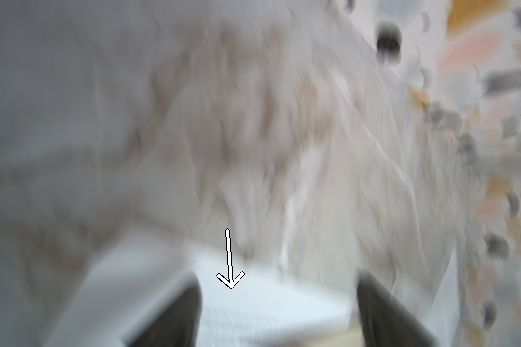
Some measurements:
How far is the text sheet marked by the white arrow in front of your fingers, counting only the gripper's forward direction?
0.020 m
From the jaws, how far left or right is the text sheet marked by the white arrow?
left: 0.027 m
